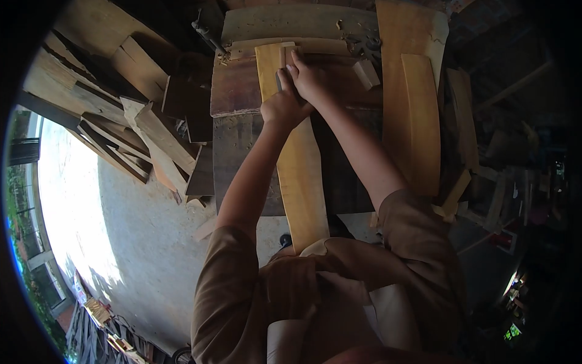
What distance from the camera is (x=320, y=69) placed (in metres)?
0.334

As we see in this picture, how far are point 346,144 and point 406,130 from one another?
194mm

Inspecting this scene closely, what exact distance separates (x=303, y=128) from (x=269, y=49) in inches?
9.51

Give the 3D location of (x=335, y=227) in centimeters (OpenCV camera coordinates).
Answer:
(13.8, 14.2, 56.6)

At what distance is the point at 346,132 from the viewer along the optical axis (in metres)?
0.317

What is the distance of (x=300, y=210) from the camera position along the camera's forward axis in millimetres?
471

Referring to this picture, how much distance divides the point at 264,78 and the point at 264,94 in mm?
46

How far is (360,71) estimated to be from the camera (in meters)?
0.403

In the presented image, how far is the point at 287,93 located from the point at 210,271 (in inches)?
13.61

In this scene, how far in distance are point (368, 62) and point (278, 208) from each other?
1.503 feet

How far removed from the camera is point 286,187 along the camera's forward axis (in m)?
0.463

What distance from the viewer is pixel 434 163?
0.351 m

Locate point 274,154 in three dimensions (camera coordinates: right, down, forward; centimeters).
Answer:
(-2.9, -4.9, 33.4)

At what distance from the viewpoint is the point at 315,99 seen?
335mm

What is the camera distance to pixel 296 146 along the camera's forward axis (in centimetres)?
44.2

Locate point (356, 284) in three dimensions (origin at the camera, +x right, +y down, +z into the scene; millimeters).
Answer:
(72, 113, 177)

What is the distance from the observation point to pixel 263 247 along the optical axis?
1.283 metres
